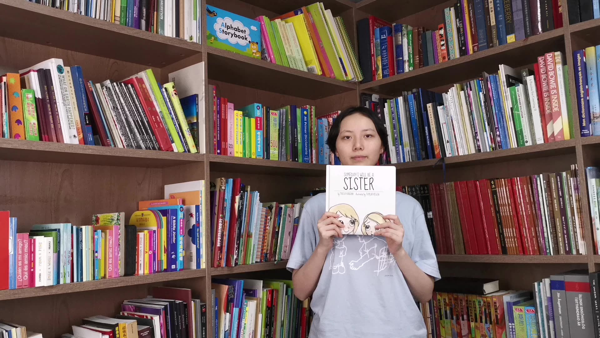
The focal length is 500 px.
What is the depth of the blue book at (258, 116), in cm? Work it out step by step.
Endpoints: (246, 105), (263, 157)
True size ≈ 23.5 cm
Apparent size = √((263 - 246)² + (157 - 105)²) = 55 px
Distance = focal length × true size / apparent size = 500 × 23.5 / 55 = 213.6 cm
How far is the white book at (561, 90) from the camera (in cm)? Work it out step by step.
Endpoints: (557, 51), (567, 139)
True size ≈ 32.5 cm
Apparent size = √((567 - 557)² + (139 - 51)²) = 89 px
Distance = focal length × true size / apparent size = 500 × 32.5 / 89 = 182.6 cm
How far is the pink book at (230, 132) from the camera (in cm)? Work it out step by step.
Endpoints: (231, 102), (230, 156)
True size ≈ 21.9 cm
Apparent size = √((231 - 230)² + (156 - 102)²) = 54 px
Distance = focal length × true size / apparent size = 500 × 21.9 / 54 = 202.8 cm
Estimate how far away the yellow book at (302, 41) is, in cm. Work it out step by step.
Endpoints: (292, 16), (312, 73)
True size ≈ 28.9 cm
Apparent size = √((312 - 292)² + (73 - 16)²) = 60 px
Distance = focal length × true size / apparent size = 500 × 28.9 / 60 = 240.8 cm
